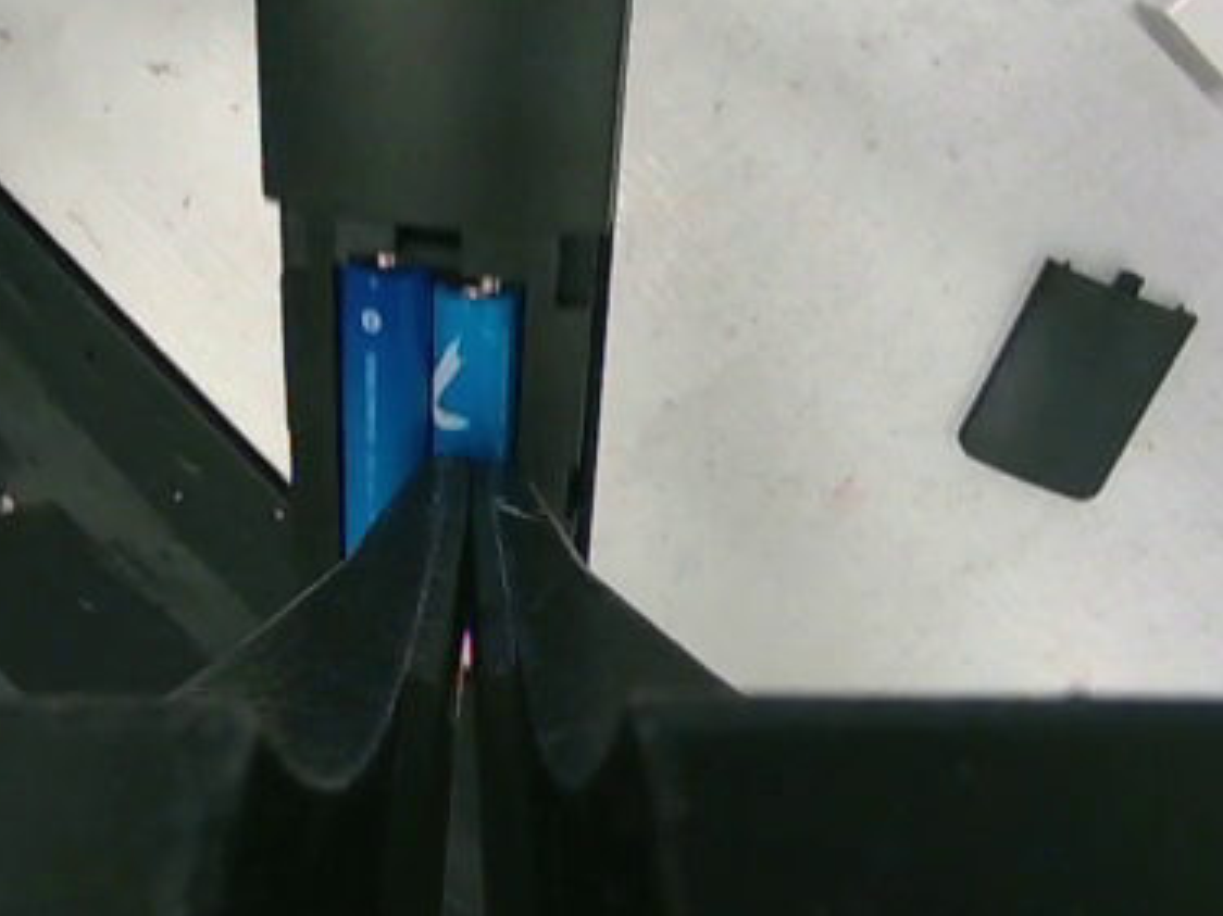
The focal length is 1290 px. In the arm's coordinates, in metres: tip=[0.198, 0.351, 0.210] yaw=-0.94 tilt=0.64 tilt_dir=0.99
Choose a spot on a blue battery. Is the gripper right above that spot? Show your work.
Blue battery: at (477, 317)
Where the gripper would land: (670, 190)
Error right in the image ~ 0.003 m
Error up in the image ~ 0.021 m, ignoring height (the point only appears below the landing spot because of the viewpoint)
Image right, in the arm's axes = (cos(yaw), sin(yaw)) = (cos(-0.94), sin(-0.94)) = (0.590, -0.808)
Image up, in the arm's axes = (-sin(yaw), cos(yaw)) = (0.808, 0.590)
Move = error right * image right + error up * image up = 0.003 * (0.590, -0.808) + 0.021 * (0.808, 0.590) = (0.019, 0.010) m
Goal = tip + move = (0.198, 0.351) + (0.019, 0.010) = (0.217, 0.361) m
Distance to move = sqrt(0.019**2 + 0.010**2) = 0.021 m
Lined up (within 0.02 m)? 0.021 >= 0.02, so no
